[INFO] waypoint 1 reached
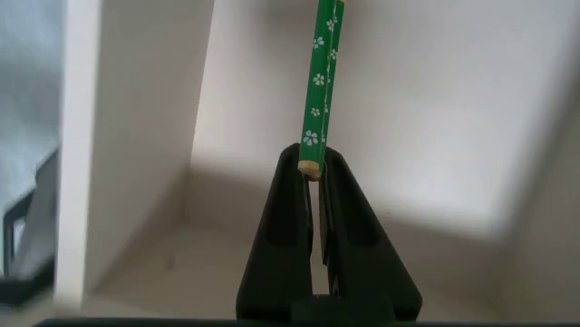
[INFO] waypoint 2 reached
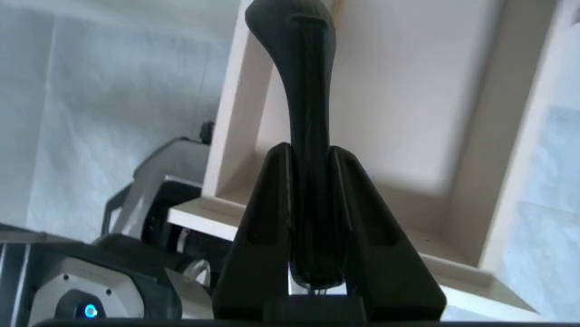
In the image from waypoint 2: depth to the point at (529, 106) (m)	0.287
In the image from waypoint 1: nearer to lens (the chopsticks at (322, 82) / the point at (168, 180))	chopsticks at (322, 82)
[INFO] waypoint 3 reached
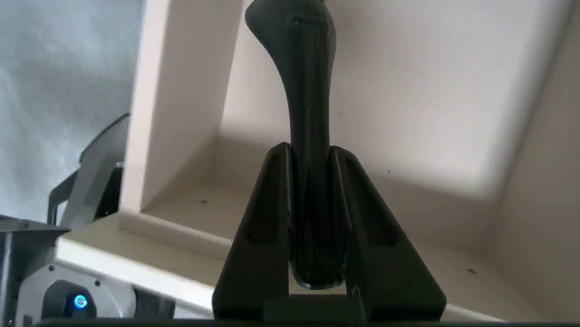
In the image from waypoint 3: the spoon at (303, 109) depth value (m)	0.113
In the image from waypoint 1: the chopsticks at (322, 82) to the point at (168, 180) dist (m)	0.201
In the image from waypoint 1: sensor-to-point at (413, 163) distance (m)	0.265
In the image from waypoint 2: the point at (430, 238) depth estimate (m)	0.416
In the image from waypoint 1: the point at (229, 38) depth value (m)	0.258
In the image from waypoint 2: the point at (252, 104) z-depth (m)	0.423
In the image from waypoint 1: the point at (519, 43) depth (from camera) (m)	0.227
